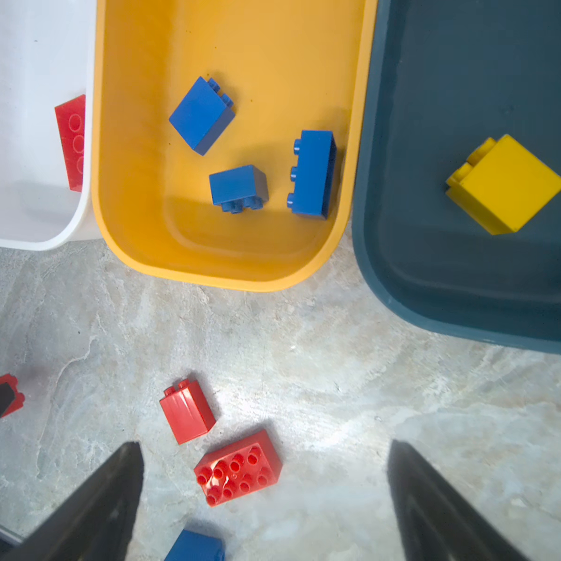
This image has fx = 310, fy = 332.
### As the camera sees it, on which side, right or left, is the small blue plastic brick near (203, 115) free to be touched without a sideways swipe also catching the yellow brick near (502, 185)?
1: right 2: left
2

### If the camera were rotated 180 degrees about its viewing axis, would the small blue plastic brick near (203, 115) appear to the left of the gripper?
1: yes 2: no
2

